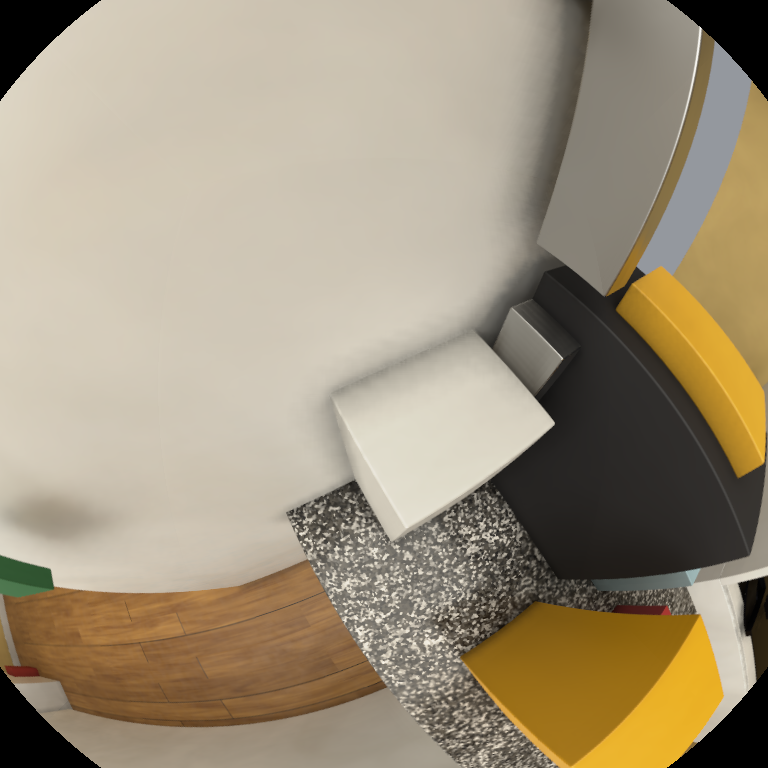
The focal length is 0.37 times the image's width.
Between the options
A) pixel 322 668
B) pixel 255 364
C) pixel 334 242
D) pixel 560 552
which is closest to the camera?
pixel 334 242

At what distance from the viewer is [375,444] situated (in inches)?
7.41

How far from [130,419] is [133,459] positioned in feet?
0.153

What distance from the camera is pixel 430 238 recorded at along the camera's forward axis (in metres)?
0.144

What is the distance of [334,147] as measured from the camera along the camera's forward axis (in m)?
0.083

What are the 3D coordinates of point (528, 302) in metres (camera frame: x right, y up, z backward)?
(0.121, 0.068, -0.213)

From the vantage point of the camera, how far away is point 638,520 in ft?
0.555

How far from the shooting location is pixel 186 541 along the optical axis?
11.58 inches

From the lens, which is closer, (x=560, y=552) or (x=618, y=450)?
(x=618, y=450)

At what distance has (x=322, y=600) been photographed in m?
0.997

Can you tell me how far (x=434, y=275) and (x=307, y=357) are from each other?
93 millimetres

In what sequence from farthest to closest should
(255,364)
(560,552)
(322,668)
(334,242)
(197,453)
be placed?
(322,668) → (560,552) → (197,453) → (255,364) → (334,242)

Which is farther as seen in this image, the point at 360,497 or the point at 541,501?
the point at 360,497

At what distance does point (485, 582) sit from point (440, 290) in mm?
393

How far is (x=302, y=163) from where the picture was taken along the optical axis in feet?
0.270

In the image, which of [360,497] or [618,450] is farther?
[360,497]

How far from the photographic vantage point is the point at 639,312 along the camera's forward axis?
0.150 metres

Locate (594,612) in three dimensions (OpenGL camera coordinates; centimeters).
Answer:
(22.6, -24.5, -17.8)

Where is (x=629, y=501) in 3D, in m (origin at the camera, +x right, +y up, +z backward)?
(0.223, -0.107, -0.178)

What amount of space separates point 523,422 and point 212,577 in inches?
34.39

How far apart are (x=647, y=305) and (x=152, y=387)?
321mm

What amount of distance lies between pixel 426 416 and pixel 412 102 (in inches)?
7.31

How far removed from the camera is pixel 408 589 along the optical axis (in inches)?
12.88
